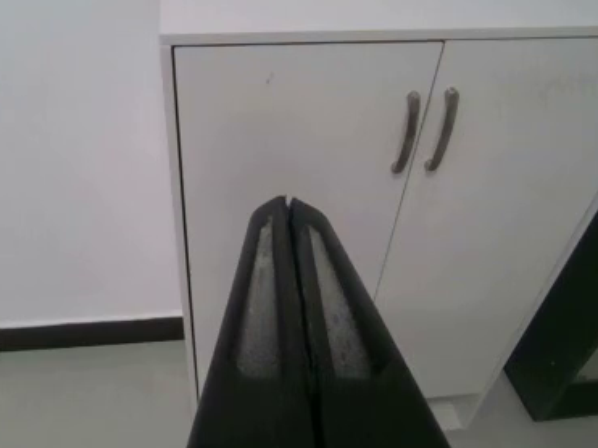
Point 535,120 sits 577 millimeters from the camera.
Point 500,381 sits 1134 millimeters from the camera.
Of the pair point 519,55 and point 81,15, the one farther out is point 81,15.
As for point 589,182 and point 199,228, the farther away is point 589,182.
